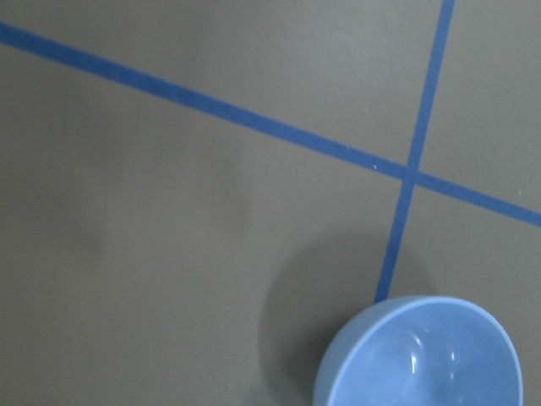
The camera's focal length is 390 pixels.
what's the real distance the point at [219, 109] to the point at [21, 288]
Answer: Roughly 147 mm.
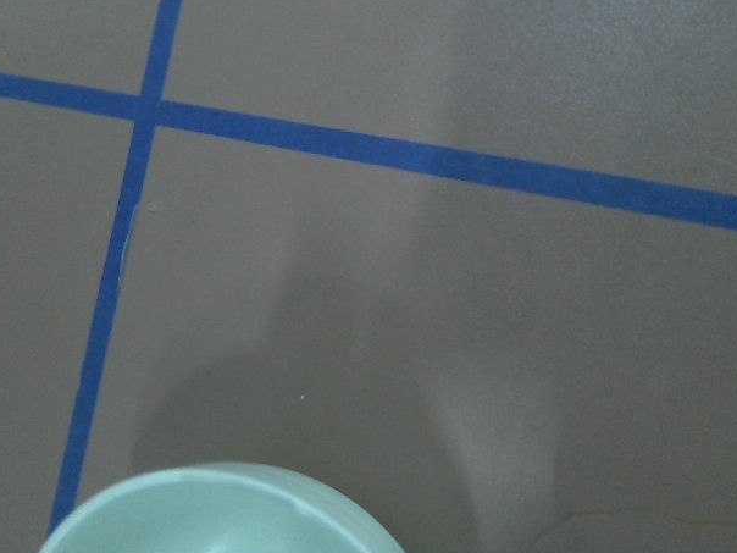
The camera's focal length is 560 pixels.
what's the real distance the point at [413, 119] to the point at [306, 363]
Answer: Roughly 93 mm.
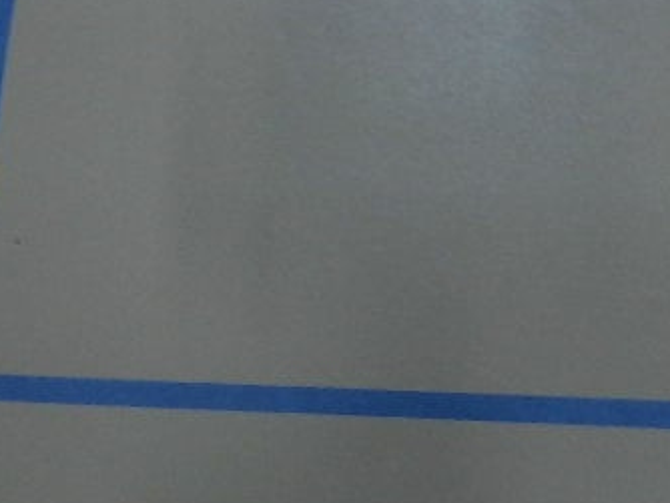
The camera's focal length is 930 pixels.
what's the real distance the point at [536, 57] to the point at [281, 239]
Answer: Roughly 121 mm.
